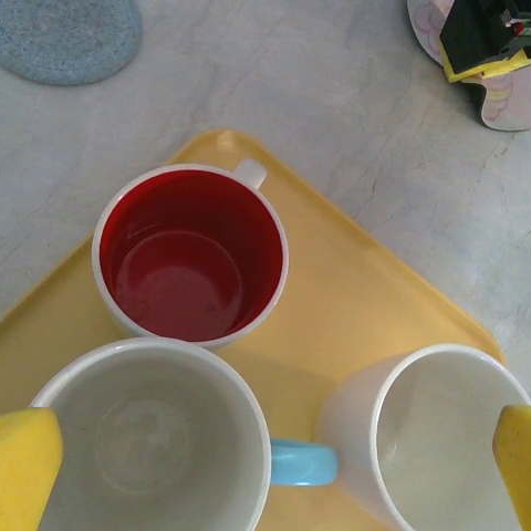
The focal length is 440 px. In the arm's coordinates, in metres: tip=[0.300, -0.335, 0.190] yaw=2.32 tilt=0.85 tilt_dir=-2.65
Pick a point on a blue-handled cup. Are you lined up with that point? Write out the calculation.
Blue-handled cup: pixel (170, 450)
Where the gripper would land, going straight down: (203, 431)
Error right in the picture: about -0.013 m
Error up in the picture: about -0.010 m
Picture right, in the arm's axes = (cos(yaw), sin(yaw)) = (cos(2.32), sin(2.32)) = (-0.681, 0.732)
Picture up, in the arm's axes = (-sin(yaw), cos(yaw)) = (-0.732, -0.681)
Move = error right * picture right + error up * picture up = -0.013 * (-0.681, 0.732) + (-0.010) * (-0.732, -0.681) = (0.016, -0.003) m
New position = tip + move = (0.300, -0.335) + (0.016, -0.003) = (0.316, -0.338) m
Distance to move = sqrt(0.016^2 + (-0.003)^2) = 0.016 m
Lined up (within 0.02 m)? 0.016 < 0.02, so yes
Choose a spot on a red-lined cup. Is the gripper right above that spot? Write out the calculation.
Red-lined cup: pixel (189, 253)
Where the gripper would land, going straight down: (203, 431)
Error right in the picture: about -0.009 m
Error up in the picture: about 0.100 m
Picture right, in the arm's axes = (cos(yaw), sin(yaw)) = (cos(2.32), sin(2.32)) = (-0.681, 0.732)
Picture up, in the arm's axes = (-sin(yaw), cos(yaw)) = (-0.732, -0.681)
Move = error right * picture right + error up * picture up = -0.009 * (-0.681, 0.732) + 0.100 * (-0.732, -0.681) = (-0.067, -0.075) m
New position = tip + move = (0.300, -0.335) + (-0.067, -0.075) = (0.233, -0.410) m
Distance to move = sqrt((-0.067)^2 + (-0.075)^2) = 0.101 m
Lined up (within 0.02 m)? 0.101 >= 0.02, so no
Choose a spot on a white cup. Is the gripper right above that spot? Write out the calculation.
White cup: pixel (408, 425)
Where the gripper would land, going straight down: (203, 431)
Error right in the picture: about 0.126 m
Error up in the picture: about 0.002 m
Picture right, in the arm's axes = (cos(yaw), sin(yaw)) = (cos(2.32), sin(2.32)) = (-0.681, 0.732)
Picture up, in the arm's axes = (-sin(yaw), cos(yaw)) = (-0.732, -0.681)
Move = error right * picture right + error up * picture up = 0.126 * (-0.681, 0.732) + 0.002 * (-0.732, -0.681) = (-0.087, 0.091) m
New position = tip + move = (0.300, -0.335) + (-0.087, 0.091) = (0.213, -0.244) m
Distance to move = sqrt((-0.087)^2 + 0.091^2) = 0.126 m
Lined up (within 0.02 m)? 0.126 >= 0.02, so no
